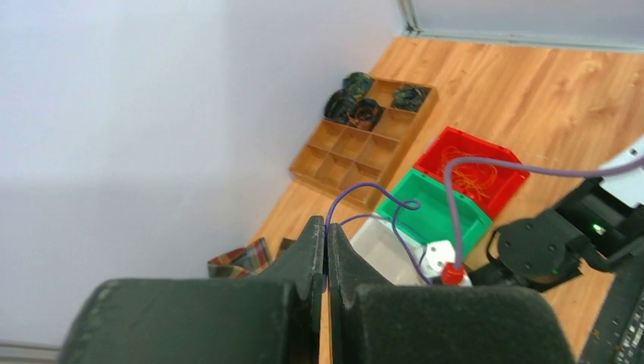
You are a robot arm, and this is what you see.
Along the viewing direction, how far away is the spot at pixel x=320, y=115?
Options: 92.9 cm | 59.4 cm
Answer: 92.9 cm
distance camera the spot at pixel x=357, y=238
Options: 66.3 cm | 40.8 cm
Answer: 66.3 cm
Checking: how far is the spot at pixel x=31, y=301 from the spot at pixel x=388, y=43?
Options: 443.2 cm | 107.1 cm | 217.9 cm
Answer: 107.1 cm
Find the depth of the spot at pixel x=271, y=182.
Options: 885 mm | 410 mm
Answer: 885 mm
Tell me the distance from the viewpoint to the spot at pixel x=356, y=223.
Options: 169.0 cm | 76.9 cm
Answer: 76.9 cm
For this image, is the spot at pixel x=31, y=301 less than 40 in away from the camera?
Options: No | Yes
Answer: Yes
